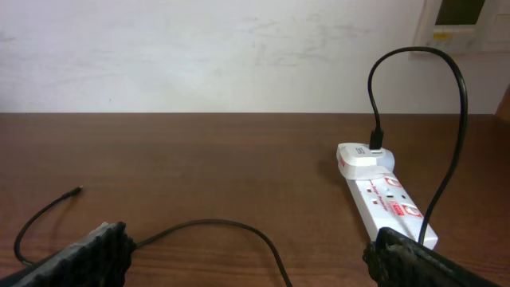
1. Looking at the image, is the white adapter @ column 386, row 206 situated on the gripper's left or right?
right
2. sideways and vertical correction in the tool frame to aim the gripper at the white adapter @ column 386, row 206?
16.2 centimetres right and 12.9 centimetres down
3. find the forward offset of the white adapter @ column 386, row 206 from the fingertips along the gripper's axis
18.1 centimetres
